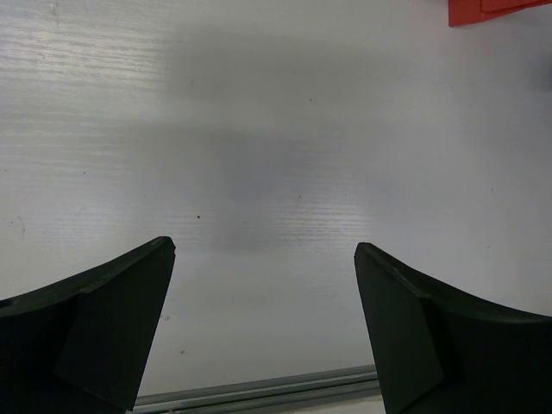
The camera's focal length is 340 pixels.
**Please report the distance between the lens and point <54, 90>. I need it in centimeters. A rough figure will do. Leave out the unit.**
19

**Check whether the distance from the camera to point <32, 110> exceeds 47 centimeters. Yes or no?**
no

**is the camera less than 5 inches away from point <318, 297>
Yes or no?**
no

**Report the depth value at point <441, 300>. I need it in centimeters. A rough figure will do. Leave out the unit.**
8

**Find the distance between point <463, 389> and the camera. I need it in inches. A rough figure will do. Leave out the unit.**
3

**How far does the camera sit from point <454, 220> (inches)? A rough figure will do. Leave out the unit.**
12

